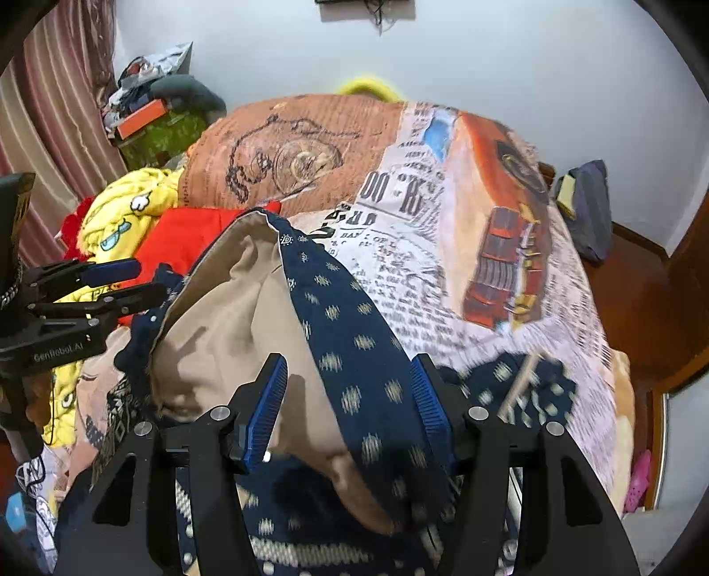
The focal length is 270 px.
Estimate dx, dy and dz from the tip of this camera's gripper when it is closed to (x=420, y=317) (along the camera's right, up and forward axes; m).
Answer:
(0.063, 0.016, 0.100)

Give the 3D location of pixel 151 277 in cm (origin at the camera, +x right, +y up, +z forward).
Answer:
(-29.8, 2.4, 34.3)

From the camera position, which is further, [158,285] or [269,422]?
[158,285]

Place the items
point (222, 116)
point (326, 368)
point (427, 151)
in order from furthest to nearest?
point (222, 116)
point (427, 151)
point (326, 368)

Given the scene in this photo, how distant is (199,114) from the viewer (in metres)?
1.194

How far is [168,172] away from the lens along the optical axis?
0.568 meters

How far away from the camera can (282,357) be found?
0.108 meters

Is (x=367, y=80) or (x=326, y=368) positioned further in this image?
(x=367, y=80)

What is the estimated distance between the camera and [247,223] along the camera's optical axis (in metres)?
0.206

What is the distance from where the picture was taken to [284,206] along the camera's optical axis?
441 mm

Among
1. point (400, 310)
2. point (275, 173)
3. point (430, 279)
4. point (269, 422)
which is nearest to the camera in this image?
point (269, 422)

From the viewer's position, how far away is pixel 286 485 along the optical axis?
149 mm

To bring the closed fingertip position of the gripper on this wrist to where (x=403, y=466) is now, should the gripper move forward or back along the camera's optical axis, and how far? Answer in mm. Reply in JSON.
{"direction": "back", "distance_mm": 28}

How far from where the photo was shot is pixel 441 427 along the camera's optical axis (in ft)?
0.242

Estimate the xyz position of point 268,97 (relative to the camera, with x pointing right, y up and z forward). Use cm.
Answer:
(-41.0, 103.8, 113.9)

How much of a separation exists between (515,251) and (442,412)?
335 mm

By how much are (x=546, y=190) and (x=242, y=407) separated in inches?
23.76

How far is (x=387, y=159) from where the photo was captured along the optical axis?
1.291 ft

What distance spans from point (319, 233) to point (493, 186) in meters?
0.303

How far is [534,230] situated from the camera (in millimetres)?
342

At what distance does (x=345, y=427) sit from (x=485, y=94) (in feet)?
4.343

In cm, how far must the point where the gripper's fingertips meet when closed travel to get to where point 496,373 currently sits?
10.2

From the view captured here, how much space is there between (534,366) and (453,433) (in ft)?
0.414

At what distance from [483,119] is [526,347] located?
0.539 metres

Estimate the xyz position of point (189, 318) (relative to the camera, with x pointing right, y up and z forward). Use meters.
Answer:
(-0.122, -0.020, 0.188)

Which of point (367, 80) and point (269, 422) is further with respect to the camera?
point (367, 80)

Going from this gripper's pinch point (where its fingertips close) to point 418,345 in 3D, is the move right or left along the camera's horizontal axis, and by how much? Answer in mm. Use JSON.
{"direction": "right", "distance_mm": 56}
